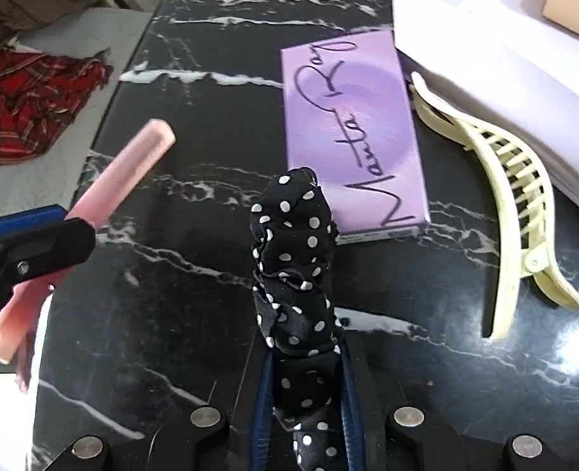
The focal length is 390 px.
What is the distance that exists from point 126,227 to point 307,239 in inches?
4.70

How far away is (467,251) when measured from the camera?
0.466 ft

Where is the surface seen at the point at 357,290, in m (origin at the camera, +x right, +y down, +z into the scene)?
(0.026, 0.021, 0.150)

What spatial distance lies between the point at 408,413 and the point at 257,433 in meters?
0.033

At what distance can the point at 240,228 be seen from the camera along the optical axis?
168mm

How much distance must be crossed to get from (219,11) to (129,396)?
215mm

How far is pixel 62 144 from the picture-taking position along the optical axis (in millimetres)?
598

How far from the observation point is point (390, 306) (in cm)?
14.6

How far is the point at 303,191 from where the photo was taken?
104 mm

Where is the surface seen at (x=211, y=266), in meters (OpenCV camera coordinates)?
(-0.034, 0.013, 0.168)

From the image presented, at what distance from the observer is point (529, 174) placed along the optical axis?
0.416 ft

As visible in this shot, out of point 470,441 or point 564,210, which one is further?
point 564,210

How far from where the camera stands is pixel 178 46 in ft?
0.667

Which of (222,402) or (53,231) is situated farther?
(53,231)

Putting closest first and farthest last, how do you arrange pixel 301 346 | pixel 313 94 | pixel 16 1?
pixel 301 346 < pixel 313 94 < pixel 16 1

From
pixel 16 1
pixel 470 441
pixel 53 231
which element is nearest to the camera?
pixel 470 441

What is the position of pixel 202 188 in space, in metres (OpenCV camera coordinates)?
(-0.040, -0.022, 0.177)

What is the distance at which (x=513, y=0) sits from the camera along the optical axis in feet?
0.502

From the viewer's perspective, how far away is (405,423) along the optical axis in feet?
0.237

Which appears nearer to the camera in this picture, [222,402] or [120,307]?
[222,402]

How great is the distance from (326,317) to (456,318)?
0.216 ft

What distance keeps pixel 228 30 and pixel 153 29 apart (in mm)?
58

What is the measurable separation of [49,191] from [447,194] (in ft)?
2.103
